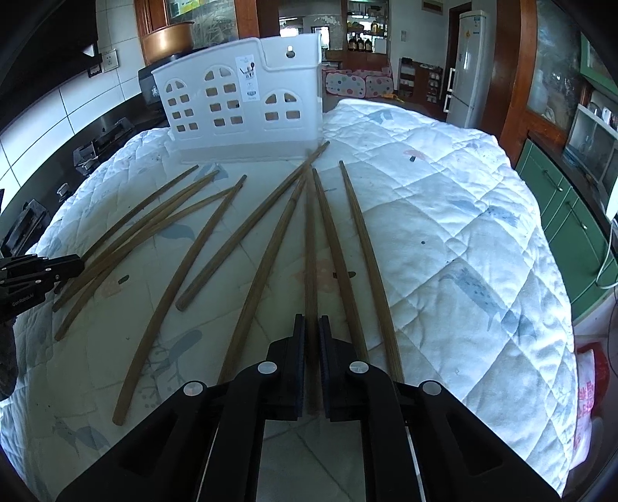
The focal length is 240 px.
Need to know if point (152, 124) is further from the camera than point (191, 172). (yes/no)
yes

Camera-to-point (206, 89) range? Use a full sentence.
From the viewpoint of this photo, point (206, 89) is 18.4cm away.

Pick the nearer of point (408, 205) and point (488, 278). Use a full sentence.
Weighing point (408, 205) against point (488, 278) for camera distance, the nearer is point (488, 278).

Compute the depth of point (318, 407) in camera coordinates. Use a full sentence.
In this image, the depth of point (318, 407) is roughly 10.4cm.

How far does the camera sit from point (464, 376)? Use a full sentence.
The camera is separated from point (464, 376) by 10.3cm.

